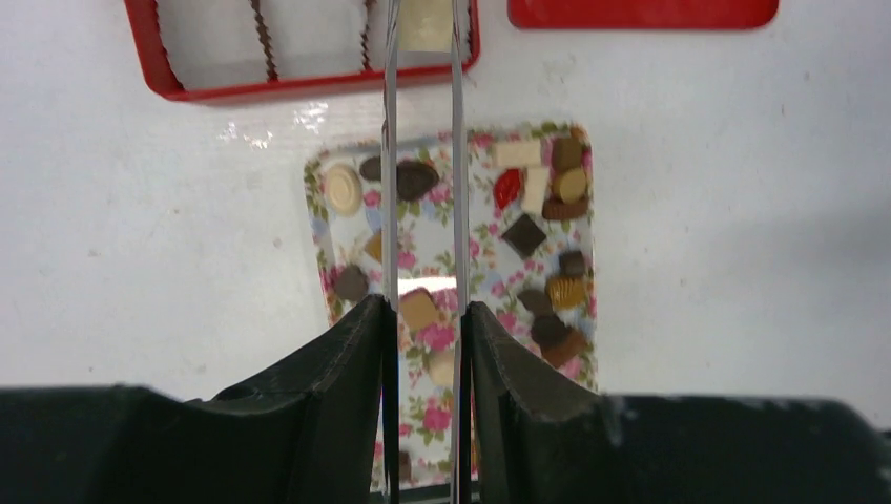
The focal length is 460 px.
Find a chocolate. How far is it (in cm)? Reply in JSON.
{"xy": [524, 235], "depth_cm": 35.0}
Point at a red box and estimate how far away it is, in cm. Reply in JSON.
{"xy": [360, 81], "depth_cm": 27.6}
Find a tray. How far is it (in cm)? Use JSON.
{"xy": [502, 273], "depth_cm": 36.9}
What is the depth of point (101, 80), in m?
0.313
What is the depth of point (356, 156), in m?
0.332
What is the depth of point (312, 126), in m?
0.333
